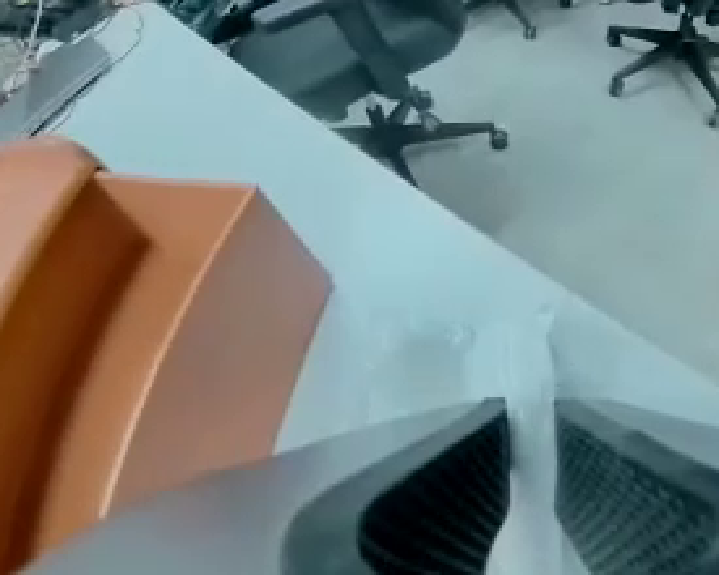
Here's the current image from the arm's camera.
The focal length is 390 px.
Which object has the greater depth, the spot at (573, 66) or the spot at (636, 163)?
The spot at (573, 66)
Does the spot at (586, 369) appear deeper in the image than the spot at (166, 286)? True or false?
False
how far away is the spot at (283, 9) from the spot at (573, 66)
1250 millimetres
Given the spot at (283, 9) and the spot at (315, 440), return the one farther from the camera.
The spot at (283, 9)
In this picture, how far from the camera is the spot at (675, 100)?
983 millimetres
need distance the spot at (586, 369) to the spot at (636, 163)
1205 millimetres
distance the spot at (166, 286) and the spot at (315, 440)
110 millimetres
